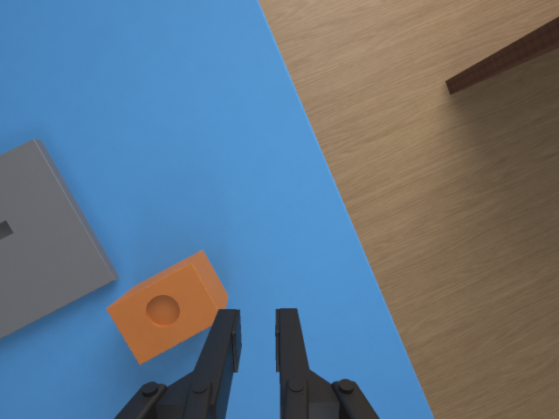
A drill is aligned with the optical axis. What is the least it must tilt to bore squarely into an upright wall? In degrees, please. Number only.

84

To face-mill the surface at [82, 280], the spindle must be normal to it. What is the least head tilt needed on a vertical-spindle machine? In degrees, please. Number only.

0

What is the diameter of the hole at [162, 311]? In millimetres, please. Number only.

22

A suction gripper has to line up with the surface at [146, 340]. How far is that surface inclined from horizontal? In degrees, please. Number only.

0

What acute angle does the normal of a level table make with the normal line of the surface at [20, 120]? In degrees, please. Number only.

0

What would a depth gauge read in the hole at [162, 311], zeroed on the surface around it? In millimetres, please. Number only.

4

